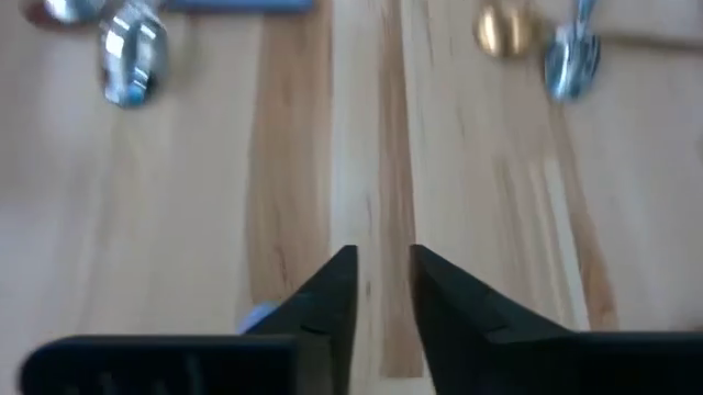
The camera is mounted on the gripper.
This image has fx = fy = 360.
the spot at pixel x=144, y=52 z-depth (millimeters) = 194
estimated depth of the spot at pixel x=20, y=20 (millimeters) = 202
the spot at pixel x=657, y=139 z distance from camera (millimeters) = 215
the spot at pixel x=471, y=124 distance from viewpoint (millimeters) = 207
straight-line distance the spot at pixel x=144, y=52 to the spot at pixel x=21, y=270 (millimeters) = 125
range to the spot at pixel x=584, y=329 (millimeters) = 176
